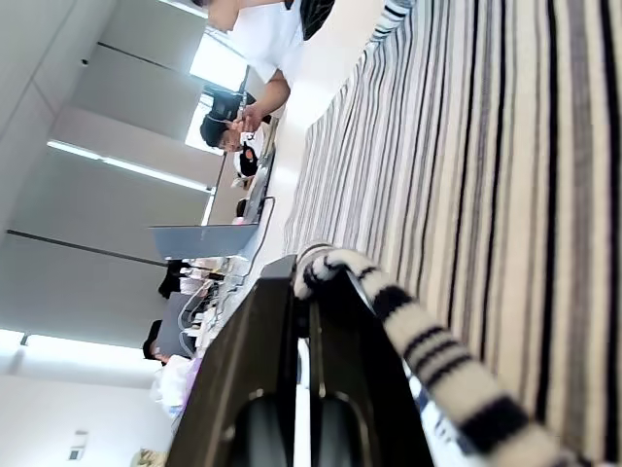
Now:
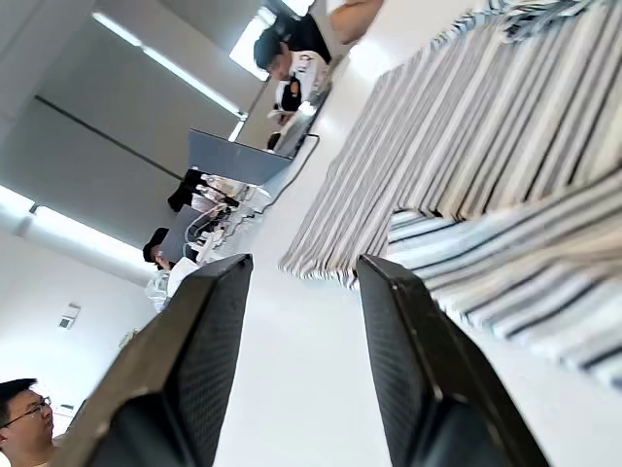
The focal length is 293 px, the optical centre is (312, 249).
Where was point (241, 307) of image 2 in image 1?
on the gripper
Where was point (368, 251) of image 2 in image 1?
hidden
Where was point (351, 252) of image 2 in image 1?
hidden
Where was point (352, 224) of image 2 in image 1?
hidden
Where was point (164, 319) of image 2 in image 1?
on the gripper
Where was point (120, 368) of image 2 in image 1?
on the gripper
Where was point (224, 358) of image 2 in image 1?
on the gripper
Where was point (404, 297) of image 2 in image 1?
on the gripper
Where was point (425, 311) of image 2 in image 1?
on the gripper
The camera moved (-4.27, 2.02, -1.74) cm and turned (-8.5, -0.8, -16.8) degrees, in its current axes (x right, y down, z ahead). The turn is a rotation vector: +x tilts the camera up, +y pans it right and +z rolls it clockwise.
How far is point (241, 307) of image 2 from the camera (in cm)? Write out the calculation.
Match in image 1: it moves with the camera, so can't triangulate
Depth by eye ≈ 8.9 cm
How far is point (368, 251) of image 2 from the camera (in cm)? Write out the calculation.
Match in image 1: hidden, so can't triangulate
Depth by eye ≈ 26.6 cm
